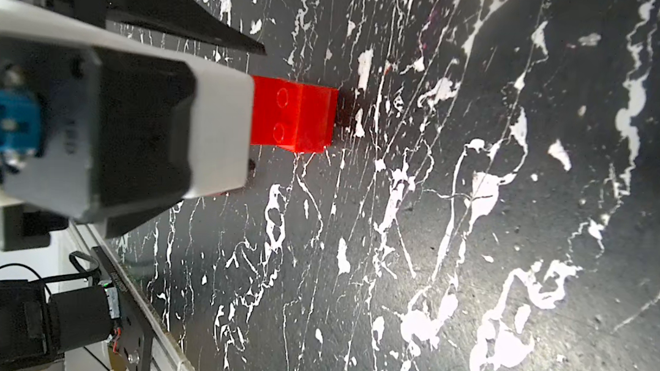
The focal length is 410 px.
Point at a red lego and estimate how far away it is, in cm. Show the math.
Location: (297, 117)
Edge pixels: (287, 149), (295, 83)
Apparent span = sqrt((295 - 287)^2 + (149 - 83)^2) = 66 px
Physical span ≈ 3.1 cm
Depth = focal length * physical span / apparent span = 410 * 3.1 / 66 = 19.3 cm
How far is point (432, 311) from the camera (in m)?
0.20
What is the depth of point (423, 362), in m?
0.20
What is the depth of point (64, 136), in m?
0.09
